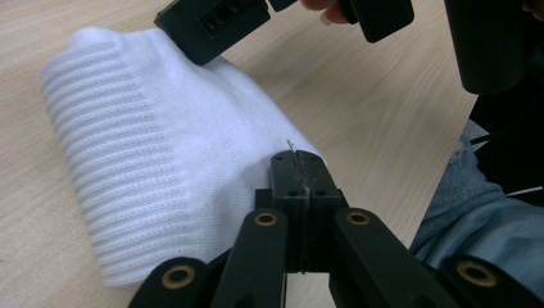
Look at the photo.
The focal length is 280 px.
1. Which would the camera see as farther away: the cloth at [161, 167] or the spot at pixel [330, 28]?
spot at pixel [330, 28]
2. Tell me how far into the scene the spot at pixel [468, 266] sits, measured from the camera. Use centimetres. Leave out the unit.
5.4
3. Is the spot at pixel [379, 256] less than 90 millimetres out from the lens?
Yes.
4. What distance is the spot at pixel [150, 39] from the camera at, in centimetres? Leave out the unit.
9.4
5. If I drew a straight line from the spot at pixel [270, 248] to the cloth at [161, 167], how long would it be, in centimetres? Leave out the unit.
3.7
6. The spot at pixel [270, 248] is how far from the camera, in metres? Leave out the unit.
0.058
